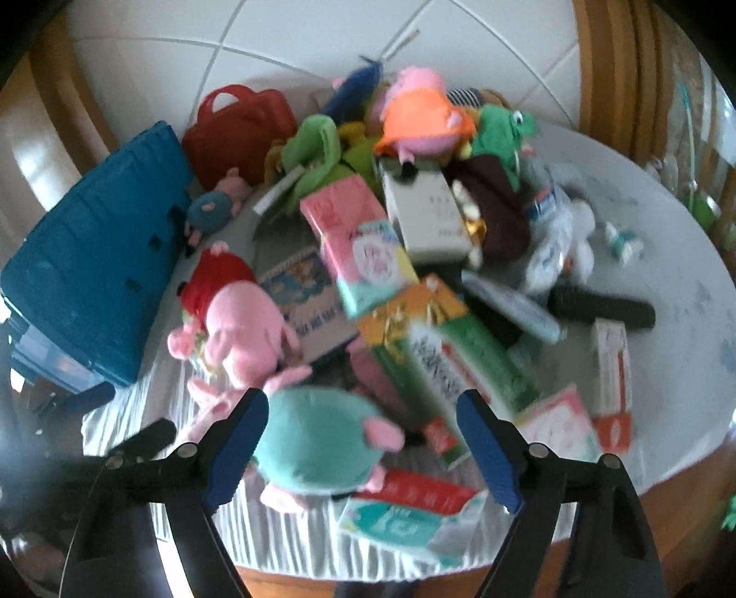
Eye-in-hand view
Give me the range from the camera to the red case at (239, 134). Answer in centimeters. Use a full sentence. From where the picture was taken, the red case at (239, 134) is about 52.2 cm away.
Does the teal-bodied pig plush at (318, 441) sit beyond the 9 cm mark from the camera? Yes.
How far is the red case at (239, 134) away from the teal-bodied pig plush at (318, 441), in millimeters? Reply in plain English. Straight-line distance, the red case at (239, 134) to the teal-bodied pig plush at (318, 441): 672 mm.
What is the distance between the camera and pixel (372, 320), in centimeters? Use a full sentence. From the viewpoint of this photo, pixel (372, 320) is 24.2 cm away.
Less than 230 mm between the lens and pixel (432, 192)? No.
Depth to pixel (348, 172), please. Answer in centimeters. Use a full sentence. The camera sees pixel (348, 172) at a depth of 35.9 cm.
